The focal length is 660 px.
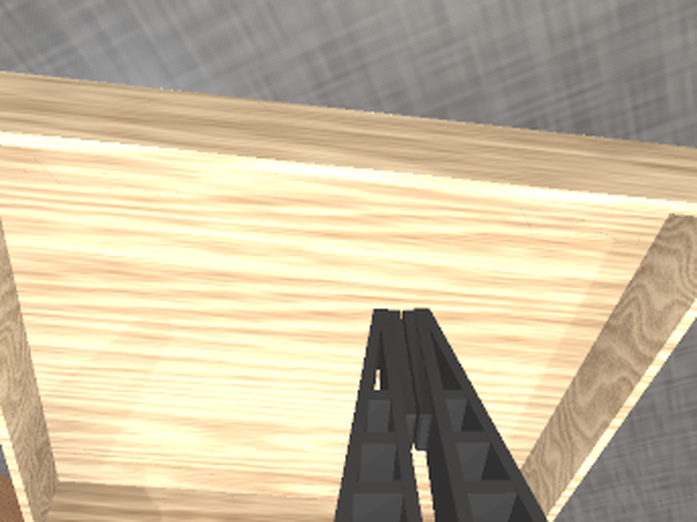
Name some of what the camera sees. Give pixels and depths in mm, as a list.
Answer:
- tray (263, 289): 284 mm

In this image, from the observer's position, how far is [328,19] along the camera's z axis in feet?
0.700

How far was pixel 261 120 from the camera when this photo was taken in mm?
219

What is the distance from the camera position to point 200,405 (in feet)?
1.095

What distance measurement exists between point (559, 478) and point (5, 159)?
293mm

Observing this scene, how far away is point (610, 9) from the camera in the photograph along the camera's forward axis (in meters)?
0.217

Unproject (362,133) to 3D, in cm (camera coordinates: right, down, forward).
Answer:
(0.5, -4.3, 22.3)

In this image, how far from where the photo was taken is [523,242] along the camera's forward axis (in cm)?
27.4

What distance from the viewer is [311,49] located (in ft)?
0.721

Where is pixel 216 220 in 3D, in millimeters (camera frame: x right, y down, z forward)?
(-53, -16, 259)

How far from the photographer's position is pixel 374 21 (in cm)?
21.5

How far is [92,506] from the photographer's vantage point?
0.366 metres
